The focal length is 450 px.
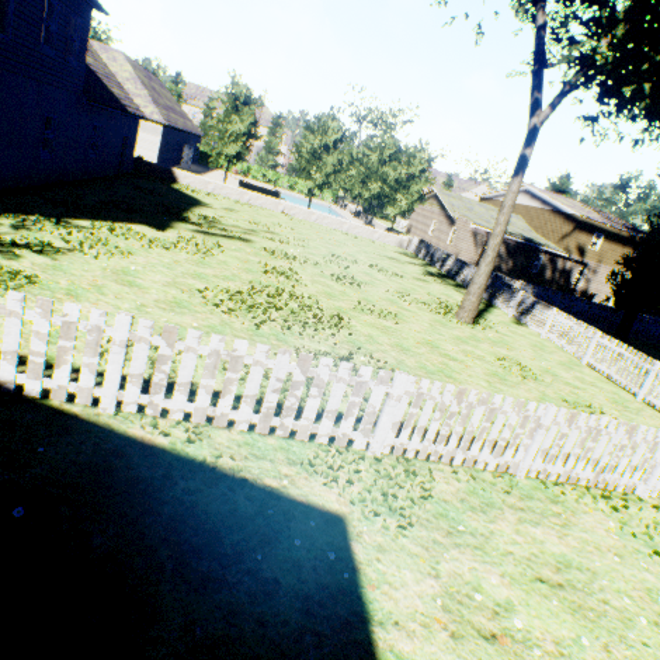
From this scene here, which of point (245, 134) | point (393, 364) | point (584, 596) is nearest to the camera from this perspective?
point (584, 596)

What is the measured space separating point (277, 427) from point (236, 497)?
156 cm

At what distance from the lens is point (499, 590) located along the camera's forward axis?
4780 mm

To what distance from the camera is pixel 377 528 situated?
5118mm

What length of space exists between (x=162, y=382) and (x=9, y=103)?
13.3 meters

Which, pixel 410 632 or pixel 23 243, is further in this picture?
pixel 23 243

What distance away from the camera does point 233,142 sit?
102 feet

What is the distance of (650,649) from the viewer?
4623 mm

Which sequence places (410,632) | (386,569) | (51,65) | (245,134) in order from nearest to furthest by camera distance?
(410,632), (386,569), (51,65), (245,134)

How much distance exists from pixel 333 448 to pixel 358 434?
40 cm

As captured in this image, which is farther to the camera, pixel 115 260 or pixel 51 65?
pixel 51 65

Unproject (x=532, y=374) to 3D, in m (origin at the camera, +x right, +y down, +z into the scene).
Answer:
(5.76, 1.23, 12.59)

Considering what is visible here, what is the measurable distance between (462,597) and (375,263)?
1990 cm

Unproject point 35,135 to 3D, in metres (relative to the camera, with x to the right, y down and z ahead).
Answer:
(-10.14, -6.76, 15.60)

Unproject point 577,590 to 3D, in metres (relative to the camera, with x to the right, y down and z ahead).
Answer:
(2.80, 2.92, 5.11)

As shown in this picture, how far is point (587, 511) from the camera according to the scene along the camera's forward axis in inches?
264

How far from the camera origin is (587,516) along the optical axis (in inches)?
260

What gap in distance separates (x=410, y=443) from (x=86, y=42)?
65.9ft

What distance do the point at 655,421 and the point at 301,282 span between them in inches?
422

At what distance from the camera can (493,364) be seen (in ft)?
40.9

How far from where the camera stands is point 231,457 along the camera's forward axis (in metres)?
5.50

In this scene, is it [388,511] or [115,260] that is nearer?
[388,511]

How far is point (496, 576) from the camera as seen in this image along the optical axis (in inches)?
195
